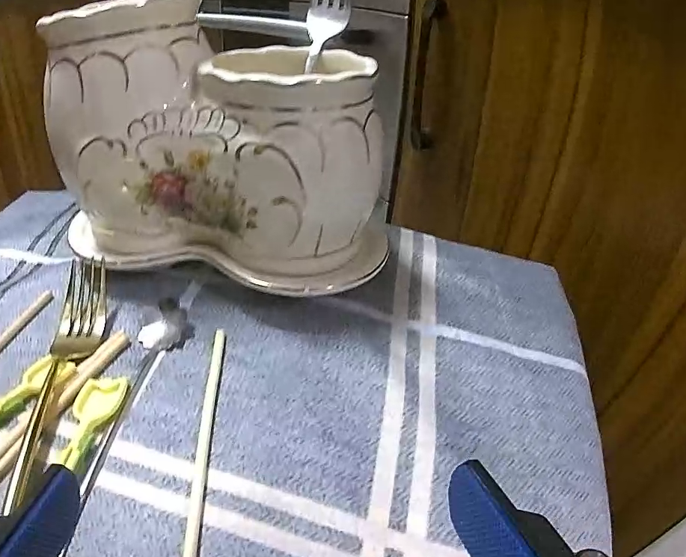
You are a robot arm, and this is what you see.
(1) i need the depth for the point at (346, 423)
In metres, please.
Solution: Around 0.184 m.
(2) How far off is the point at (572, 468) from whoever took this picture (metres)?
Solution: It's 0.174 m away.
(3) Given the point at (220, 81) and the point at (514, 517), return the one farther from the camera.
Solution: The more distant is the point at (220, 81).
(4) the depth at the point at (242, 371) (metres)?
Solution: About 0.201 m from the camera.
(5) what is distance of the point at (227, 386) to the camera
In metres, please.
Solution: 0.193 m, roughly.
